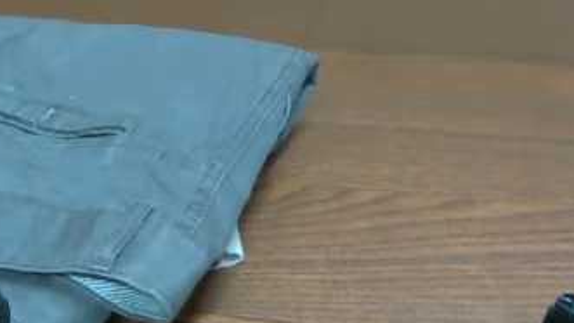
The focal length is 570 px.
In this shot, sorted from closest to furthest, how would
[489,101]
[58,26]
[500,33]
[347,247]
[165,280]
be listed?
1. [165,280]
2. [347,247]
3. [58,26]
4. [489,101]
5. [500,33]

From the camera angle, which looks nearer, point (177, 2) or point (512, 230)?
point (512, 230)

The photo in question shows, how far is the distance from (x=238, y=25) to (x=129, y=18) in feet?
0.395

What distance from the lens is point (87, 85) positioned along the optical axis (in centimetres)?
36.7

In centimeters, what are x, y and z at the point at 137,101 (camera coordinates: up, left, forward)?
(3.8, 9.5, 35.4)

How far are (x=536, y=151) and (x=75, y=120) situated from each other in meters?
0.345

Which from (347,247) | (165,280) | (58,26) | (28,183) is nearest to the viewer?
(165,280)

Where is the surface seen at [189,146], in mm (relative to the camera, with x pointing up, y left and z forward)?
(9, 56, 322)

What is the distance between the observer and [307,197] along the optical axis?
39.3 cm

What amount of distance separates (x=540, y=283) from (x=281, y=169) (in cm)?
18.5

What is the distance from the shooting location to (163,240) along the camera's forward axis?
0.265 meters

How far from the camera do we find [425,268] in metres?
0.342

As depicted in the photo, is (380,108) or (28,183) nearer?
(28,183)

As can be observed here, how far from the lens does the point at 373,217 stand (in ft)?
1.240

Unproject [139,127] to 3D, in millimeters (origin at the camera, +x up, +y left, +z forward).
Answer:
(20, 88, 334)

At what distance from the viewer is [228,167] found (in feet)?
1.039

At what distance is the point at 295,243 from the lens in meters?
0.355

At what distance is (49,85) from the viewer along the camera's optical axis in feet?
1.201

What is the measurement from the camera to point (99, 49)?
400 mm

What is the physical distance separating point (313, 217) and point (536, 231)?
145 millimetres

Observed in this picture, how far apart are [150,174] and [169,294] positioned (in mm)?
78

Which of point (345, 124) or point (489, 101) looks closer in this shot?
point (345, 124)

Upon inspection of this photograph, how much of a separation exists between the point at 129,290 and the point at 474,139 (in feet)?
1.045
